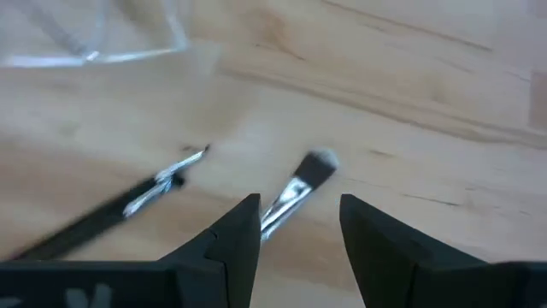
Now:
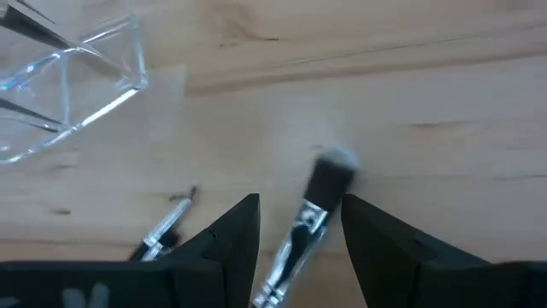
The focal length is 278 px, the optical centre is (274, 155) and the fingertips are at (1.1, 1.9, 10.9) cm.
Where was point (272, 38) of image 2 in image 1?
[300, 56]
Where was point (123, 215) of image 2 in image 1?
[135, 149]
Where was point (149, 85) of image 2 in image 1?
[184, 50]
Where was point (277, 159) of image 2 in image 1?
[278, 144]
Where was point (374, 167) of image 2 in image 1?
[346, 169]
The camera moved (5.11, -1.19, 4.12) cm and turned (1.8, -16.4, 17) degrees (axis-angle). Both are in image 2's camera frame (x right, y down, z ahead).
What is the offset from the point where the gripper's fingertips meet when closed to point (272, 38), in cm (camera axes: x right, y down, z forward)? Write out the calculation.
Same point in image 1: (300, 56)
Lens distortion: small
With the camera's turn undone = (300, 56) rotated by (-1.8, 16.4, -17) degrees = (351, 45)
Disparity in x = 351 − 272 = 79 px
Pixels from centre = 351 − 274 = 77 px
Depth = (focal length × move right − pixels from centre × move ahead) ÷ disparity = (278 × 5.11 − 77 × 4.12) ÷ 79 = (1420.58 − 317.24) ÷ 79 = 1103.34 ÷ 79 = 14.0 cm
Right of the camera = (x − centre x) × depth ÷ focal length = (272 − 274) × 14.0 ÷ 278 = -0.1 cm
Down from the camera = (y − centre y) × depth ÷ focal length = (38 − 155) × 14.0 ÷ 278 = -5.9 cm
Offset = (right, down, depth) − fingertips = (-0.1, -5.9, 14.0) − (1.1, 1.9, 10.9) = (-1.2, -7.8, 3.1) cm
Between the fingers? no
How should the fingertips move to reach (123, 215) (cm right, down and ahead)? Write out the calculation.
Same point in image 1: (135, 149)
Lens distortion: small
With the camera's turn undone = (135, 149) rotated by (-1.8, 16.4, -17) degrees = (228, 184)
Disparity in x = 228 − 123 = 105 px
Pixels from centre = 228 − 274 = -46 px
Depth = (focal length × move right − pixels from centre × move ahead) ÷ disparity = (278 × 5.11 − (-46) × 4.12) ÷ 105 = (1420.58 − (-189.52)) ÷ 105 = 1610.1 ÷ 105 = 15.3 cm
Right of the camera = (x − centre x) × depth ÷ focal length = (123 − 274) × 15.3 ÷ 278 = -8.3 cm
Down from the camera = (y − centre y) × depth ÷ focal length = (215 − 155) × 15.3 ÷ 278 = 3.3 cm
Offset = (right, down, depth) − fingertips = (-8.3, 3.3, 15.3) − (1.1, 1.9, 10.9) = (-9.4, 1.4, 4.4) cm
Between the fingers? no
